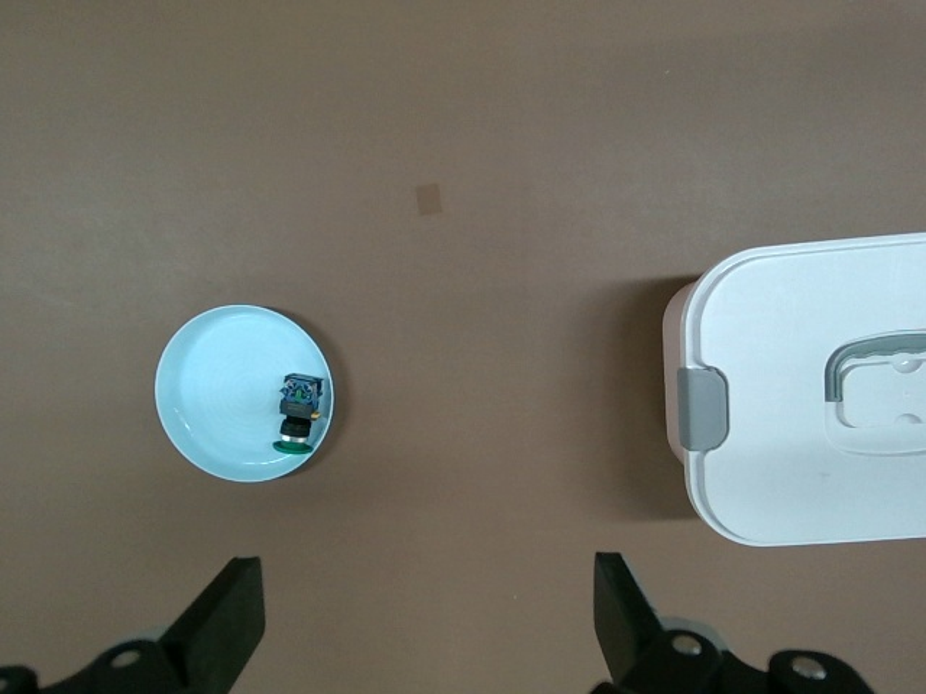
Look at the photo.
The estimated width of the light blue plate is 18 cm.
